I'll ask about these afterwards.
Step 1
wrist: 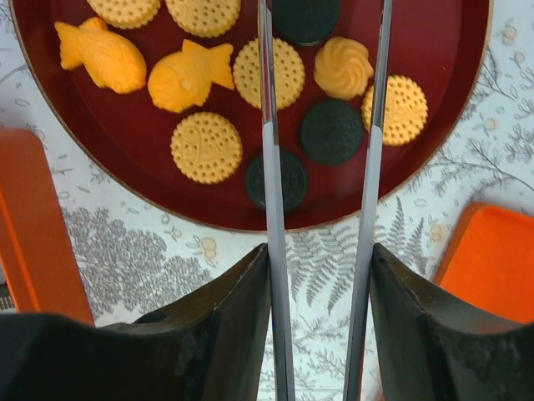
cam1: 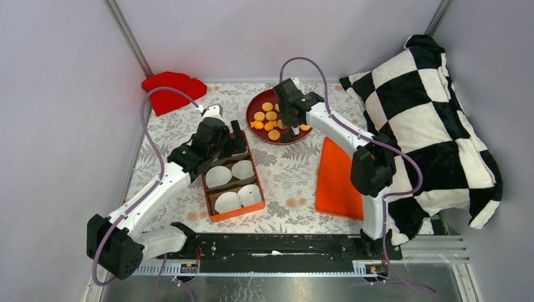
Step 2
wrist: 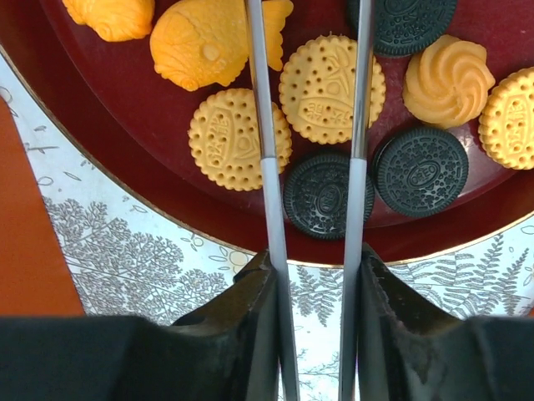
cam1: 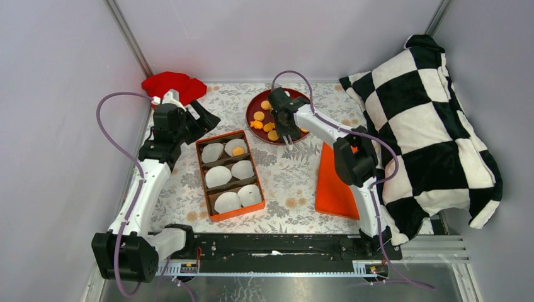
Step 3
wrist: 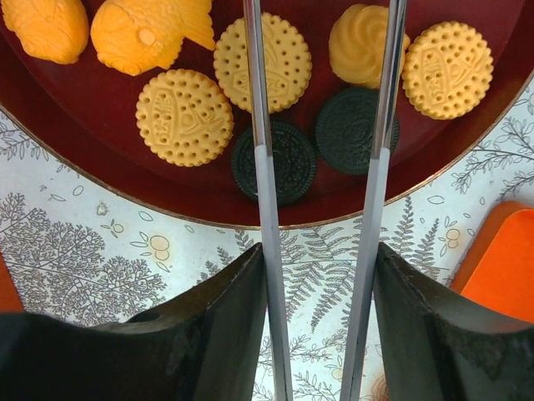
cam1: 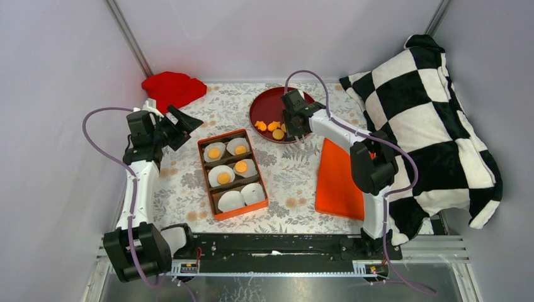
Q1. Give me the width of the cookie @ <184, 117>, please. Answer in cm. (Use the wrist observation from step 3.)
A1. 5 centimeters

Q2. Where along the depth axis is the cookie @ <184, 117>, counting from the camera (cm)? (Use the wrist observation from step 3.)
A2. 18 centimeters

